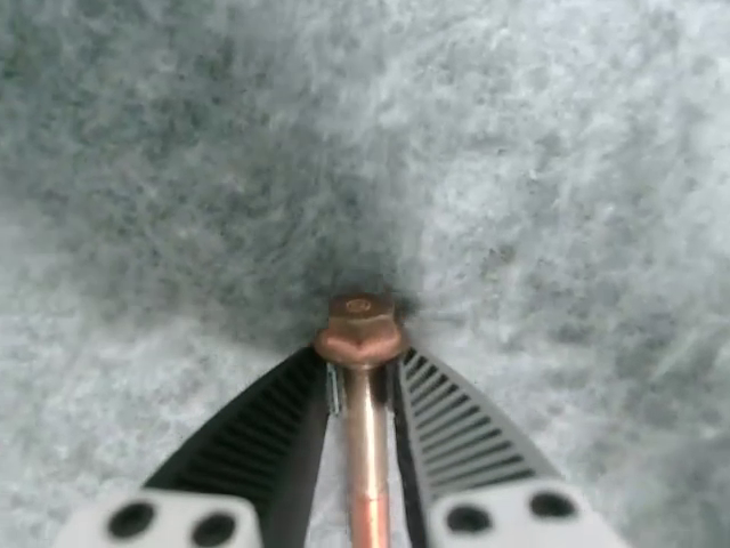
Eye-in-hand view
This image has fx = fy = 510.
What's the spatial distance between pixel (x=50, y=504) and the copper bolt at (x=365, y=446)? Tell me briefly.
Straight-line distance, pixel (x=50, y=504) to the copper bolt at (x=365, y=446): 81 millimetres.
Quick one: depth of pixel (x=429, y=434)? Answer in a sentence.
Judging by eye, pixel (x=429, y=434) is 92 millimetres from the camera.
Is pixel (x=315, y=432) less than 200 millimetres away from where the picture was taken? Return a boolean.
True
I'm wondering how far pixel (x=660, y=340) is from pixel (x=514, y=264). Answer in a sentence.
The estimated distance from pixel (x=660, y=340) to pixel (x=514, y=264) is 40 millimetres.
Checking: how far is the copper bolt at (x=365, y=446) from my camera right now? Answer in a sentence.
The copper bolt at (x=365, y=446) sits 114 millimetres from the camera.
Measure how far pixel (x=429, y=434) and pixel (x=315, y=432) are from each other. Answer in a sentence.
Pixel (x=429, y=434) and pixel (x=315, y=432) are 25 millimetres apart.
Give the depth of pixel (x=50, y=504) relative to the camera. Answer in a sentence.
Seen from the camera, pixel (x=50, y=504) lies at a depth of 127 millimetres.
